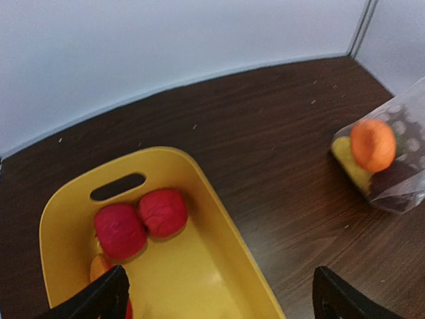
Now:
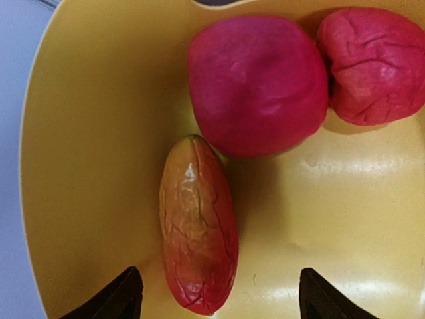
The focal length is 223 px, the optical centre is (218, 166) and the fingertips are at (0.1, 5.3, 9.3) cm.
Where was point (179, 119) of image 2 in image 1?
[91, 249]
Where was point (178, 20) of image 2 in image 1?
[87, 208]
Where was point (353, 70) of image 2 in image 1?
[148, 220]
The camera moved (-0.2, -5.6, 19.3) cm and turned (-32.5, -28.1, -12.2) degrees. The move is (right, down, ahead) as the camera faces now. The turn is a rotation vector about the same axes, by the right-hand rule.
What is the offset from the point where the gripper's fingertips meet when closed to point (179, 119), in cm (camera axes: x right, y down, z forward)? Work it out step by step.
Match in image 1: (91, 249)
Lens distortion: too large to triangulate
Depth by eye ≈ 15.1 cm
Right of the camera = (x - centre x) · depth / focal length = (179 - 218) · 15.1 / 223 = -2.6 cm
Down from the camera = (y - centre y) · depth / focal length = (119 - 166) · 15.1 / 223 = -3.2 cm
Offset = (right, down, depth) - fingertips = (-2.6, -3.2, 15.1) - (0.1, 5.3, 9.3) = (-2.7, -8.5, 5.8) cm
Would the fingertips close on that exact spot? no
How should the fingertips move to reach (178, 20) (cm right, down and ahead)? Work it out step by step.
Match in image 1: (87, 208)
Lens distortion: too large to triangulate
Depth by eye ≈ 10.2 cm
Right of the camera ≈ -2.1 cm
Down from the camera ≈ -7.8 cm
Offset = (right, down, depth) - fingertips = (-2.1, -7.8, 10.2) - (0.1, 5.3, 9.3) = (-2.2, -13.1, 0.9) cm
Would the fingertips close on that exact spot? no
